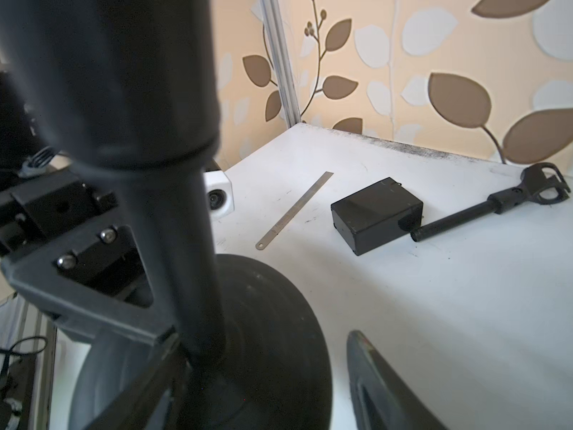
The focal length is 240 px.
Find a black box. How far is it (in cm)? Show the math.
Position in the image: (377, 214)
Edge pixels: (365, 188), (391, 240)
Size in pixels = √((391 − 365)² + (240 − 188)²) = 58 px
True size ≈ 7.9 cm
Distance from the camera = focal length × true size / size in pixels = 240 × 7.9 / 58 = 32.7 cm
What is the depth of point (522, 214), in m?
0.31
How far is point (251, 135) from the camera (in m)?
0.71
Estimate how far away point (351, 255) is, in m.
0.35
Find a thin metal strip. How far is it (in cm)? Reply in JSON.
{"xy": [260, 245], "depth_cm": 41.3}
